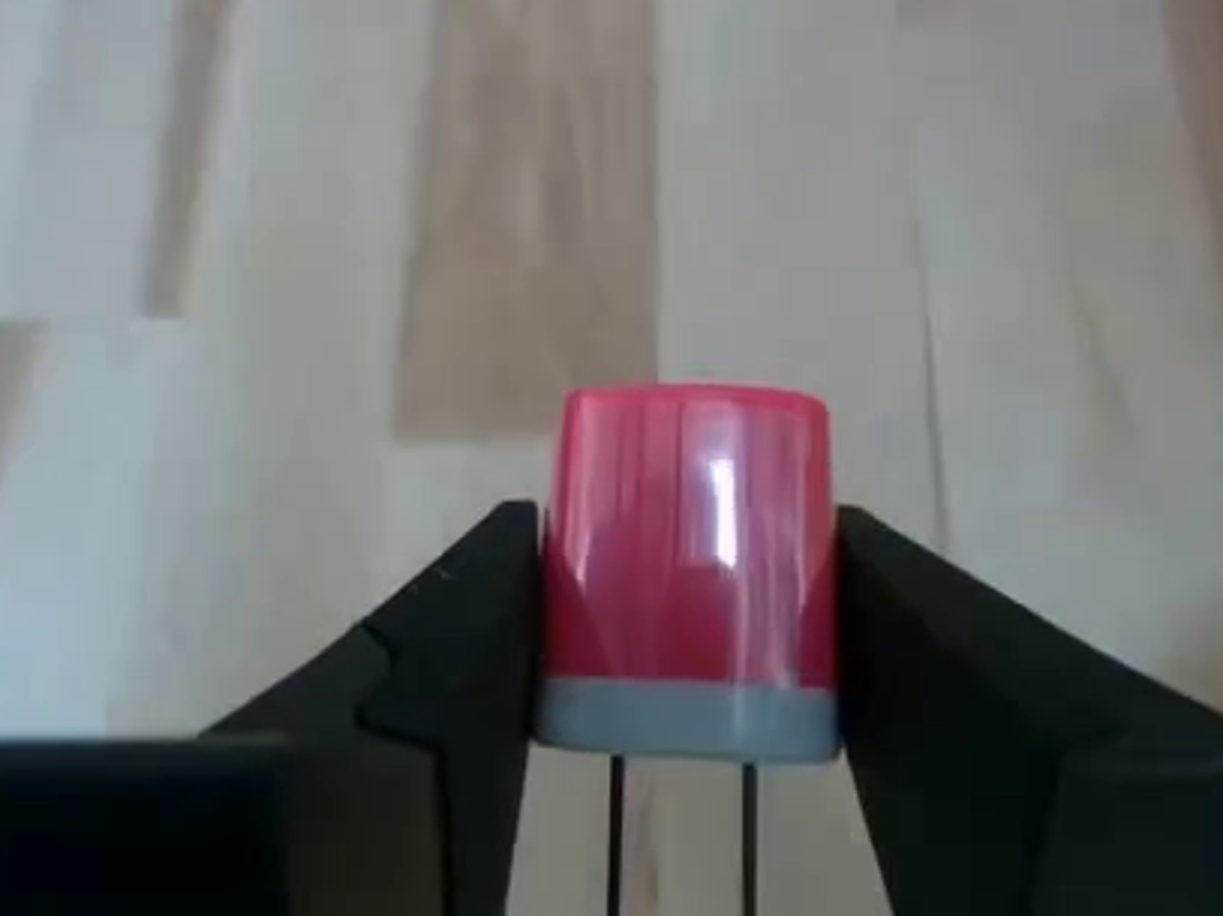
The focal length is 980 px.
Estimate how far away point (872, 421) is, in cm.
15.2
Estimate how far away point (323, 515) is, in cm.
16.4
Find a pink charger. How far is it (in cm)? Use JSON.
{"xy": [689, 515], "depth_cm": 9.0}
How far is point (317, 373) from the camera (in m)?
0.17
